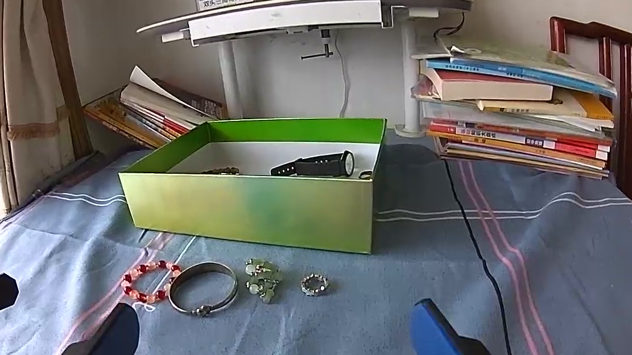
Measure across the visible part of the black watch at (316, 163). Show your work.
Actual size ≈ 9.4 cm
Opposite edges: (284, 163), (354, 163)
Apparent size = 354 − 284 = 70 px
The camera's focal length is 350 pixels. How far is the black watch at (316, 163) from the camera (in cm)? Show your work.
Distance = focal length × actual size / apparent size = 350 × 9.4 / 70 = 47.0 cm
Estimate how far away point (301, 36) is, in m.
0.639
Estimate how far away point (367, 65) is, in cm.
63.4
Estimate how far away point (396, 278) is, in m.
0.274
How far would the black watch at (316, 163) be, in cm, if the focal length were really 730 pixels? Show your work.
Distance = focal length × actual size / apparent size = 730 × 9.4 / 70 = 98.0 cm
